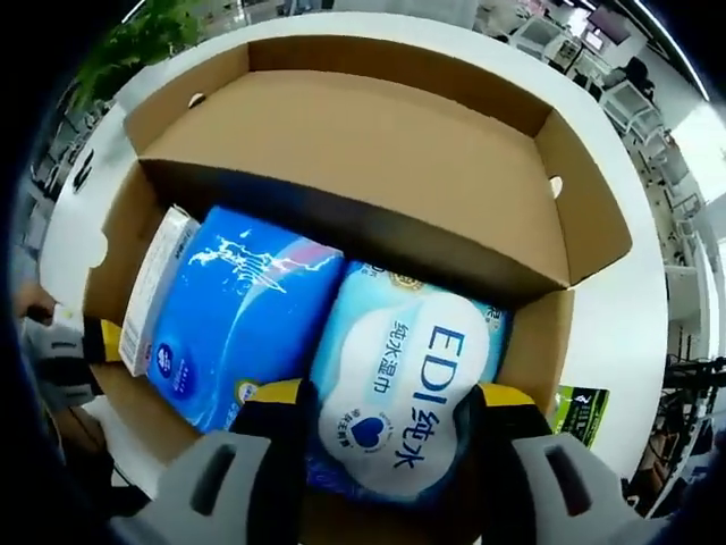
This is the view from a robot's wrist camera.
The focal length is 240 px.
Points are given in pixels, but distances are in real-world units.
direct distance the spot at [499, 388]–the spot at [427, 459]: 5 cm
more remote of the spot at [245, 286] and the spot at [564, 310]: the spot at [245, 286]
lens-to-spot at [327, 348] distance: 11 cm
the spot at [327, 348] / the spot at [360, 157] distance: 9 cm
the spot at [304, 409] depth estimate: 8 cm
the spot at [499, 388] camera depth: 9 cm
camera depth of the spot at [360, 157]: 10 cm
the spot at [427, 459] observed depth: 9 cm
